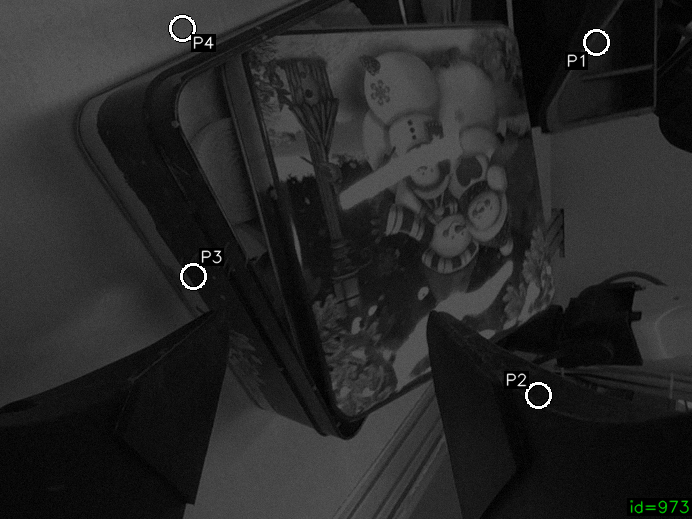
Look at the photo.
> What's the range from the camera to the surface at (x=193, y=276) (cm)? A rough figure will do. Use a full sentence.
The depth of the surface at (x=193, y=276) is 17 cm.
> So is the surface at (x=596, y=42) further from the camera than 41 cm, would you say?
no
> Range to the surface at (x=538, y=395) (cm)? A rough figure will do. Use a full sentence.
From the lens, the surface at (x=538, y=395) is about 8 cm away.
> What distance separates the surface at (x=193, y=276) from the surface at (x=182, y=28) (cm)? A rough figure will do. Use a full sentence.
The Euclidean distance from the surface at (x=193, y=276) to the surface at (x=182, y=28) measures 10 cm.
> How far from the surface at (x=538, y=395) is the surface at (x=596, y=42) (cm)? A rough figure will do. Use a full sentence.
The surface at (x=538, y=395) lies at a distance from the surface at (x=596, y=42) of about 23 cm.
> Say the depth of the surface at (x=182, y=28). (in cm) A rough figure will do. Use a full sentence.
The range from the camera to the surface at (x=182, y=28) is 18 cm.
